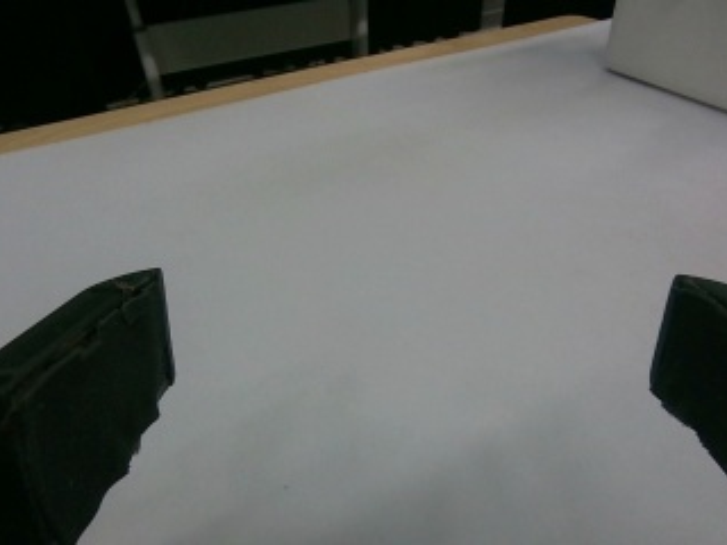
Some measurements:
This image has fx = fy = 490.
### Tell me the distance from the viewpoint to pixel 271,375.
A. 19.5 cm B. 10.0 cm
A

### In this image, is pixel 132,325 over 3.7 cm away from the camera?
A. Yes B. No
A

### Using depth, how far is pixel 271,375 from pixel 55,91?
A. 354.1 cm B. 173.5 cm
B

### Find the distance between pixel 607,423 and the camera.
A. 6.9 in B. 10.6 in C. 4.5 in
A

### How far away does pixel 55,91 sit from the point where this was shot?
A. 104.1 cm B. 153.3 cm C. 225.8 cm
B

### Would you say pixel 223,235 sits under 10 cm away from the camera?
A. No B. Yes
A

